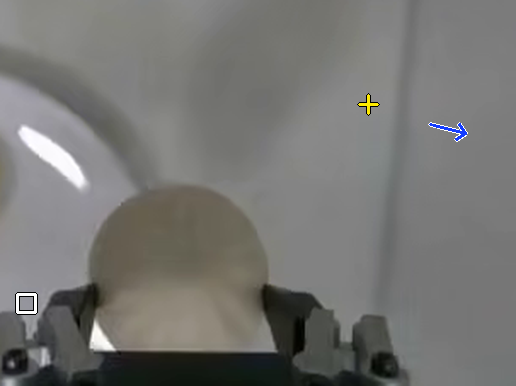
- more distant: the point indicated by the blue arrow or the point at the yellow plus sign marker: The point at the yellow plus sign marker.
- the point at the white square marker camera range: 38 cm.
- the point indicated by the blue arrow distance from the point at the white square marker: 32 cm.
